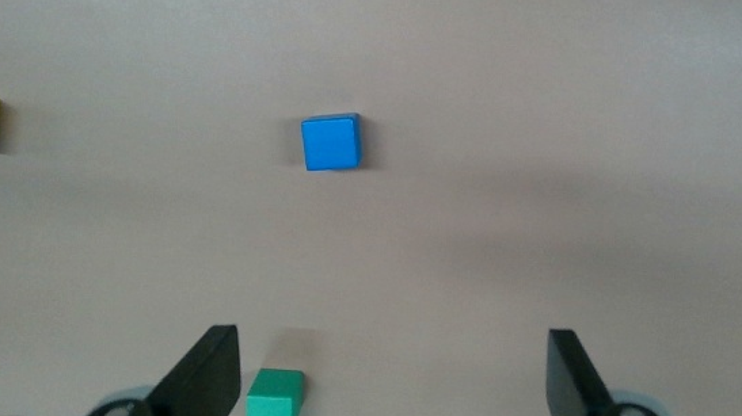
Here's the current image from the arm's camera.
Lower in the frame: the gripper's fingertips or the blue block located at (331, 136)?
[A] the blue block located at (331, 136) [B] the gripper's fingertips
B
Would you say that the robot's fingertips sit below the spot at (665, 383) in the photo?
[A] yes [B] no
B
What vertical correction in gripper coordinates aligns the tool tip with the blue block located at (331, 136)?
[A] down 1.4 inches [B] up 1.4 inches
B
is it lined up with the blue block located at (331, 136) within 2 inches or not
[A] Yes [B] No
B
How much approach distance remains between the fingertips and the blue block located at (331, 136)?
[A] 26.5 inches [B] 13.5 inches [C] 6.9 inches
B
